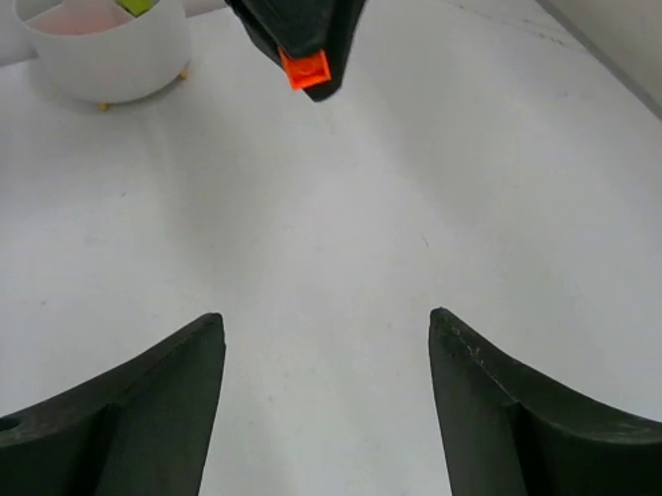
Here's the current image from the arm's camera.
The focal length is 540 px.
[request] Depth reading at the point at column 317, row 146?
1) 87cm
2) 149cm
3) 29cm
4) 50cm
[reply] 4
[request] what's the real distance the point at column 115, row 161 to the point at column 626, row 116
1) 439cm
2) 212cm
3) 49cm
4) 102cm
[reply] 3
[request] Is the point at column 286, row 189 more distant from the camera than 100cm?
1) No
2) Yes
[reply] 1
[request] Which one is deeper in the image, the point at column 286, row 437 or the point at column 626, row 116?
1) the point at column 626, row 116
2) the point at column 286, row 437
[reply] 1
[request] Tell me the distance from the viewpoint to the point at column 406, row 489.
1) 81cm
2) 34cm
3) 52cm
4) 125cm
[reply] 2
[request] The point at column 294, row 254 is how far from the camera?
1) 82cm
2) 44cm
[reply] 2
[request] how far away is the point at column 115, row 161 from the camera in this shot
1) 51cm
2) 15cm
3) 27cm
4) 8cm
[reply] 1
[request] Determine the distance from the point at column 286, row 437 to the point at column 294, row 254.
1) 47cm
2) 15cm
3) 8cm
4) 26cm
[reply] 2
